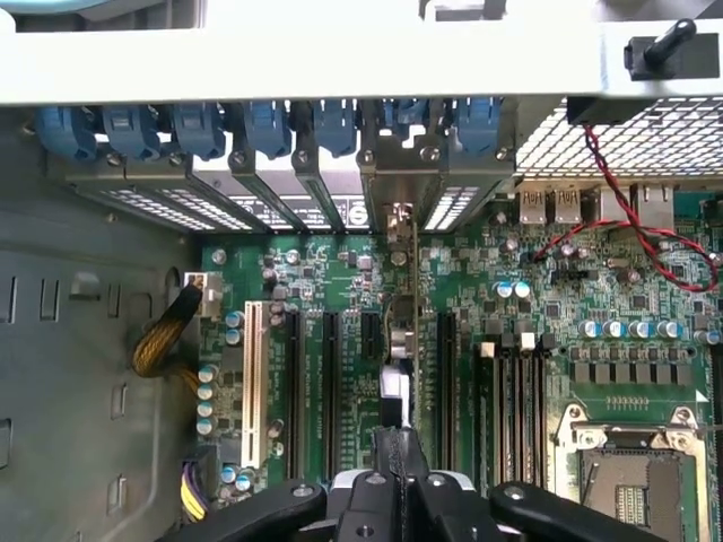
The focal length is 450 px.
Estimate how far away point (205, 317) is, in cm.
24.8
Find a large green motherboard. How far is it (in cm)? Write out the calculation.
Pixel: (560, 373)
Endpoints: (202, 351), (713, 390)
Apparent size = sqrt((713 - 202)^2 + (390 - 351)^2) = 512 px
Actual size ≈ 27.5 cm
Distance from the camera = focal length * actual size / apparent size = 450 * 27.5 / 512 = 24.2 cm
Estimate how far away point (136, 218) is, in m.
0.198
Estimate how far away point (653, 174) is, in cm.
20.4
